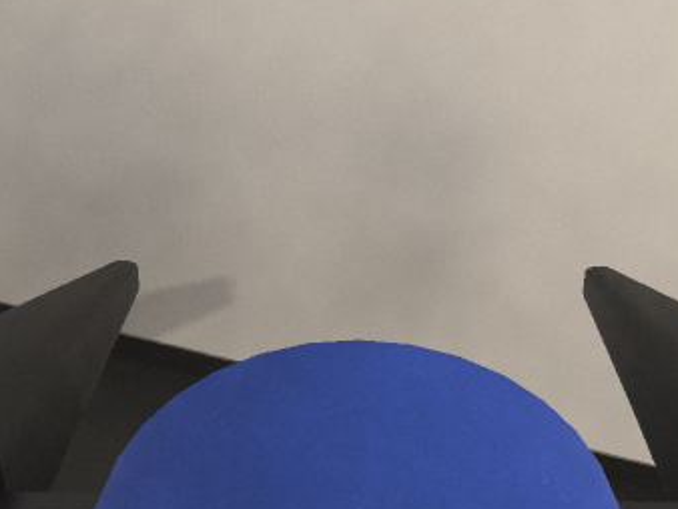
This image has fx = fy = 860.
> Under 130 millimetres from the camera, the spot at pixel (241, 223)? Answer yes or no.
No
> Estimate the camera's range to the spot at pixel (227, 191). Use millimeters.
~211 millimetres
> Does the spot at pixel (7, 207) lie beyond 100 millimetres of the camera? Answer yes or no.
Yes
> Tell me the distance from the camera to the spot at pixel (155, 137). Use millimeters.
~206 millimetres
> Measure how far the spot at pixel (263, 69) and the spot at pixel (7, 207) are from each other. Use millimeters.
~75 millimetres
> please estimate depth for the spot at pixel (263, 69)
Use millimeters.
~198 millimetres
